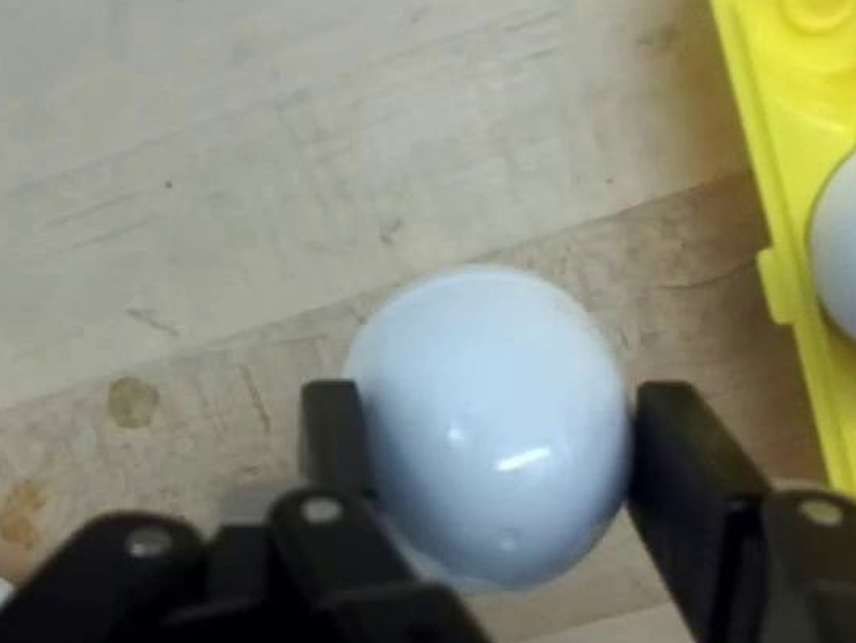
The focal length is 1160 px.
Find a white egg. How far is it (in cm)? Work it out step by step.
Position in the image: (491, 417)
Endpoints: (452, 270), (542, 582)
Apparent span = sqrt((542 - 452)^2 + (582 - 270)^2) = 325 px
True span: about 5.0 cm
Distance from the camera = focal length * true span / apparent span = 1160 * 5.0 / 325 = 17.8 cm
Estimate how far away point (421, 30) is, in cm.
24.0
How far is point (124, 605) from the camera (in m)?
0.107
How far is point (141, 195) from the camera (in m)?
0.253
